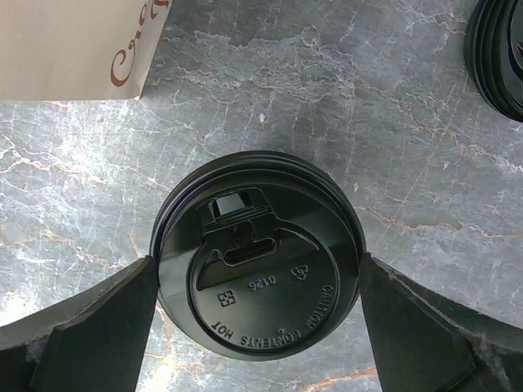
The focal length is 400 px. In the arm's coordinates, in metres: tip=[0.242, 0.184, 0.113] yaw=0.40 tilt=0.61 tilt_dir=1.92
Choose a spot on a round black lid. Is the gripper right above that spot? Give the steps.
Round black lid: at (259, 246)
Spot straight below the gripper: (257, 265)
Offset right in the picture ≈ 0.001 m
Offset up in the picture ≈ 0.009 m
Picture right, in the arm's axes = (cos(yaw), sin(yaw)) = (cos(0.40), sin(0.40)) = (0.921, 0.389)
Picture up, in the arm's axes = (-sin(yaw), cos(yaw)) = (-0.389, 0.921)
Move = offset right × picture right + offset up × picture up = 0.001 × (0.921, 0.389) + 0.009 × (-0.389, 0.921) = (-0.003, 0.009) m
New position = tip + move = (0.242, 0.184) + (-0.003, 0.009) = (0.239, 0.193) m
Distance to move = √((-0.003)² + 0.009²) = 0.009 m
Lined up (within 0.02 m)? 0.009 < 0.02, so yes
